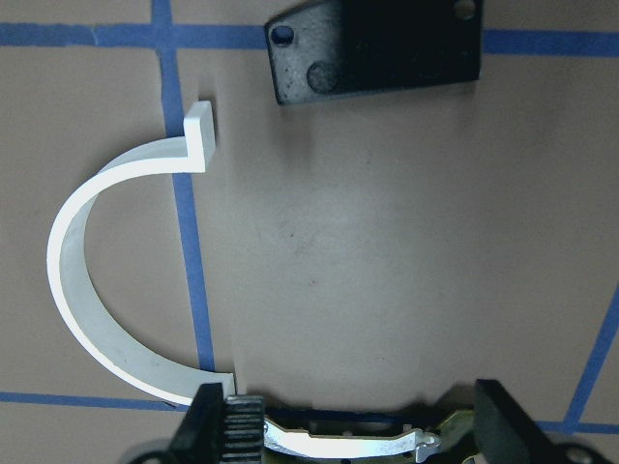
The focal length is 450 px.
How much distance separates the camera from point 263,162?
22.3 centimetres

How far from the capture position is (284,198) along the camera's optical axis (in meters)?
0.232

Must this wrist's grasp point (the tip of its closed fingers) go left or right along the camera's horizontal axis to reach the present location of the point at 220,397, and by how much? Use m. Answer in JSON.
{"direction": "left", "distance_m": 0.041}

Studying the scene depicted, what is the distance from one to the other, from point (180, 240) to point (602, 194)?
21.9cm

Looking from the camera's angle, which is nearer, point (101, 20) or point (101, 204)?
point (101, 20)

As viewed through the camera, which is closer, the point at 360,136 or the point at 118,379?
the point at 360,136

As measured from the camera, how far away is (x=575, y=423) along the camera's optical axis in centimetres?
30.0

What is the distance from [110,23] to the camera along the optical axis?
7.74 inches

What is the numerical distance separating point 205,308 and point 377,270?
10.5 centimetres

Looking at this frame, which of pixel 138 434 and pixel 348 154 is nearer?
pixel 348 154

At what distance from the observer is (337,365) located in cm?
28.5

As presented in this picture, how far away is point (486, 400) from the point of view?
0.137 m

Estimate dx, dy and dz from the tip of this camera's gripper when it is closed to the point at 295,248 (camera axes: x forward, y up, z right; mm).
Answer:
(86, 49, -22)

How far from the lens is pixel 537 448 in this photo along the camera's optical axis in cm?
11.0

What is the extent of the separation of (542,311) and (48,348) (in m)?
0.306

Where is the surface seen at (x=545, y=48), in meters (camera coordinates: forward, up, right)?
(0.193, 0.080, 0.101)

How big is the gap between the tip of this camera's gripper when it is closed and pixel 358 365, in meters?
0.128

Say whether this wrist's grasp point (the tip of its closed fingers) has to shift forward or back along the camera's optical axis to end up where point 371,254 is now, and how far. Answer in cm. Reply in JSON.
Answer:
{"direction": "forward", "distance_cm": 8.5}

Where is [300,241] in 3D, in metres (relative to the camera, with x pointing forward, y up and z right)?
(0.244, -0.004, -0.006)

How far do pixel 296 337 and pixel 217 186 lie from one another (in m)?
0.107

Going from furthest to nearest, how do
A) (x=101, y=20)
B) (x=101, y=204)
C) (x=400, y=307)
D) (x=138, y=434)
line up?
(x=138, y=434) → (x=400, y=307) → (x=101, y=204) → (x=101, y=20)

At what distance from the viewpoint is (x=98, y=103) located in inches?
8.40

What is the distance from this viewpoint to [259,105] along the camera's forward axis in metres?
0.210

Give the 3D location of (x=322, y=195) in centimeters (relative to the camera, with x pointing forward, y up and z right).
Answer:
(23.0, 2.0, 0.5)

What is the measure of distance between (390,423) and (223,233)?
177mm

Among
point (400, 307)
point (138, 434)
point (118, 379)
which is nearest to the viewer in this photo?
point (400, 307)

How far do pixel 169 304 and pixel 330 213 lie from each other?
11.3cm
